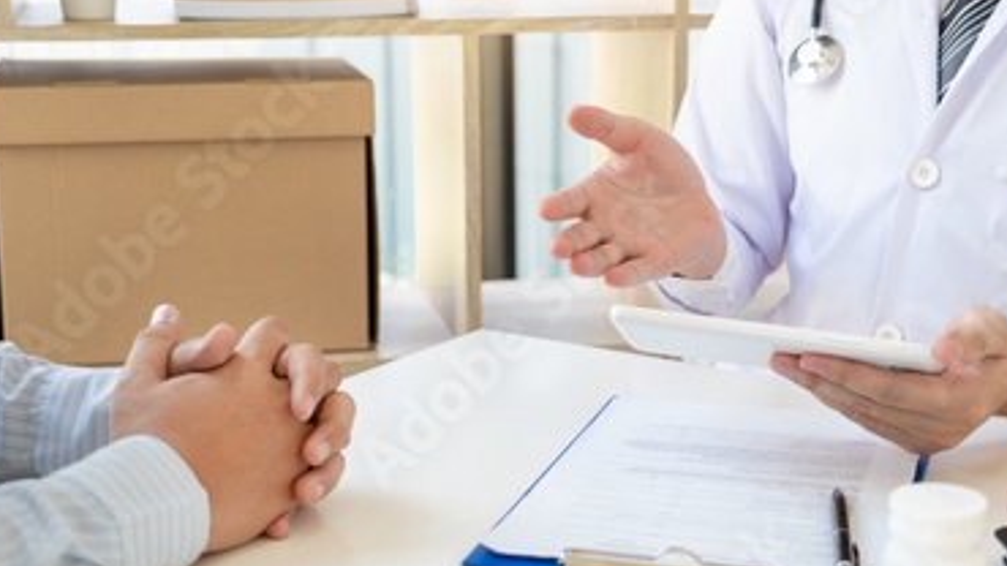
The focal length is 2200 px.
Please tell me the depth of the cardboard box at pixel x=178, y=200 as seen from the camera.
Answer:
Approximately 207 centimetres
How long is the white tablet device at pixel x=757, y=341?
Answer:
Approximately 19 centimetres
